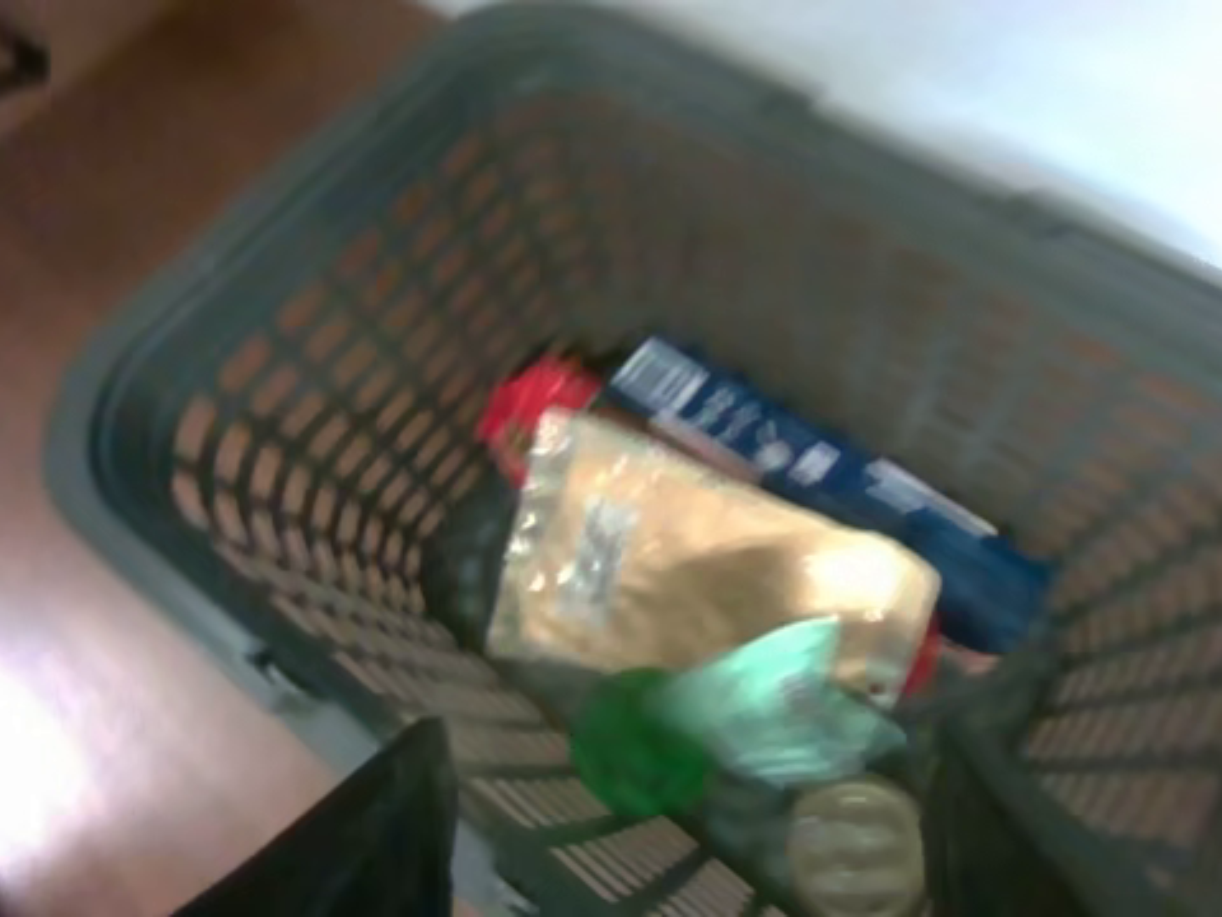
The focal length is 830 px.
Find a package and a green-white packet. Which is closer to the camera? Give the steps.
Package: at (665, 561), depth ~ 45.6 cm
Green-white packet: at (836, 734), depth ~ 39.4 cm
Comparison: 39.4 < 45.6
Answer: green-white packet
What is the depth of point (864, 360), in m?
0.418
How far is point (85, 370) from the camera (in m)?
0.312
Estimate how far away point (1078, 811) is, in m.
0.332
